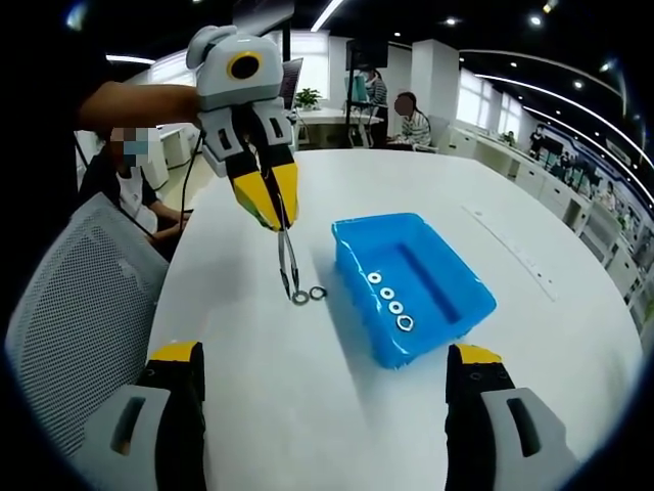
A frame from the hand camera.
Tell me the distance between the camera and the point at (x=331, y=207).
(A) 66.3 cm (B) 38.6 cm
-> B
Tell me the distance between the camera and the white table at (x=255, y=390).
(A) 14.9 cm (B) 9.8 cm
-> A
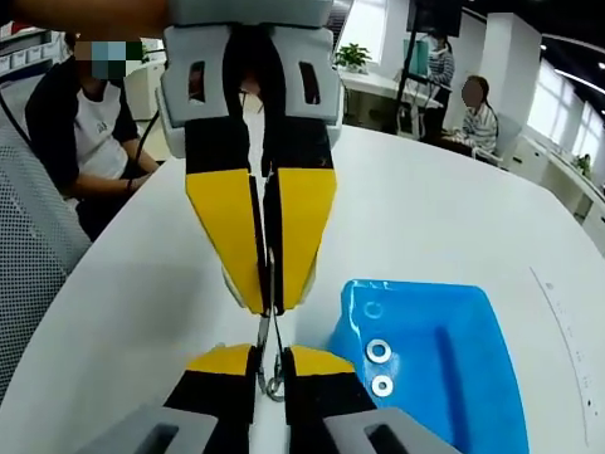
Tell me the distance between the camera and the point at (x=350, y=174).
(A) 161.9 cm (B) 81.3 cm (C) 40.9 cm (D) 322.3 cm
-> C
Tell me the distance between the camera and the point at (x=312, y=102).
(A) 2.4 cm (B) 4.9 cm (C) 1.2 cm (D) 9.9 cm
-> D
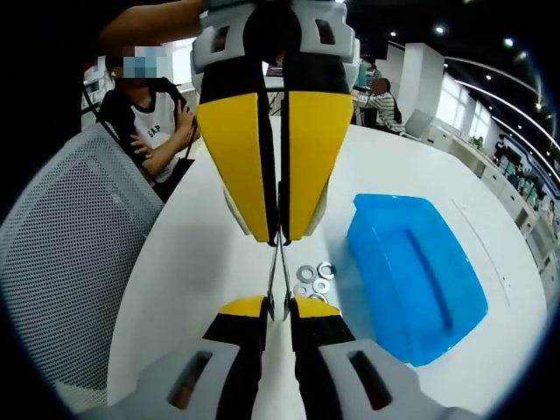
Tell me the distance between the camera and the point at (x=294, y=286).
(A) 15.8 cm (B) 8.1 cm (C) 4.2 cm
-> A
Tell me the distance between the camera and the container at (x=411, y=271).
(A) 6.0 cm (B) 10.0 cm (C) 16.7 cm
-> C
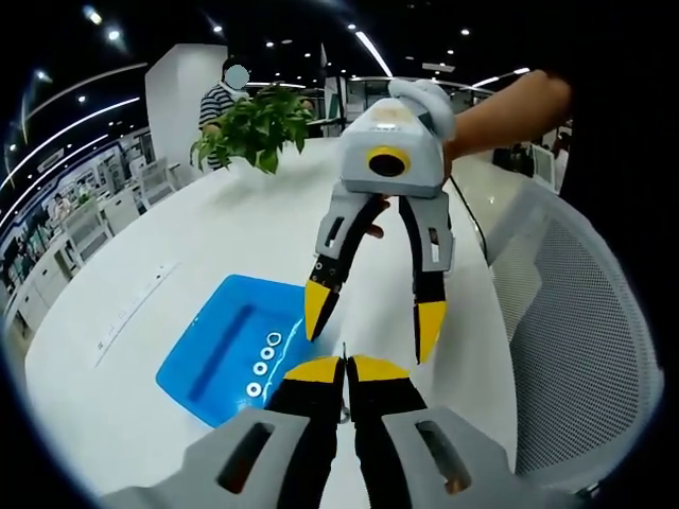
Tell me the distance between the camera and the point at (x=191, y=258).
(A) 38.6 cm (B) 24.9 cm
-> A
Tell me the distance between the camera and the point at (x=442, y=411).
(A) 2.8 cm (B) 5.3 cm
-> B
